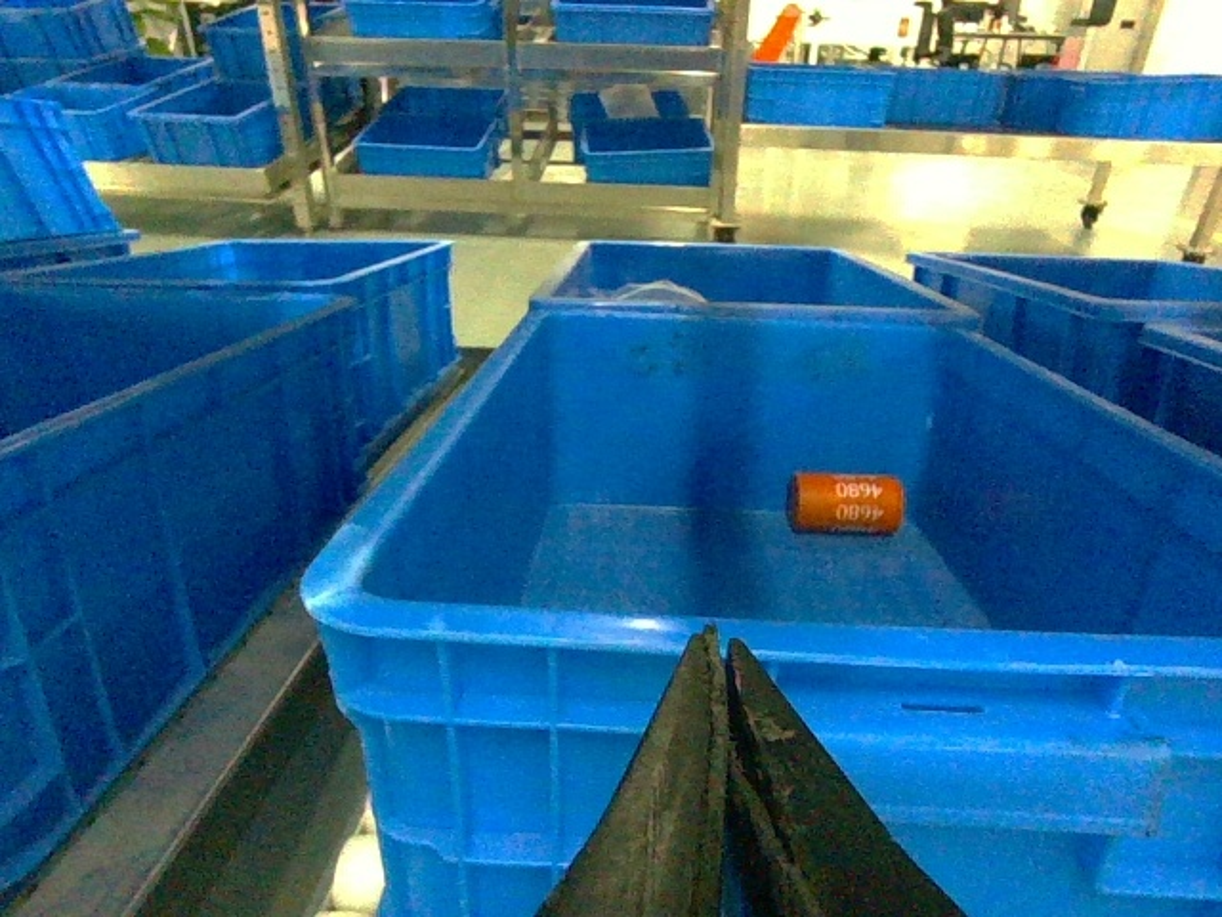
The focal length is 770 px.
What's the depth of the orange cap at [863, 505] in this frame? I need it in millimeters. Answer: Roughly 565 mm.
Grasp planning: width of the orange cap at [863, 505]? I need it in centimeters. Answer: Roughly 4.3 cm.
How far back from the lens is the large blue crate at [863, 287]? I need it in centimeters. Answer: Roughly 85.8 cm.
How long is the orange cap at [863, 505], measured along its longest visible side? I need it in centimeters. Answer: Roughly 8.3 cm.
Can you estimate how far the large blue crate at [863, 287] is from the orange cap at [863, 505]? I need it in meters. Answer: Roughly 0.386 m.
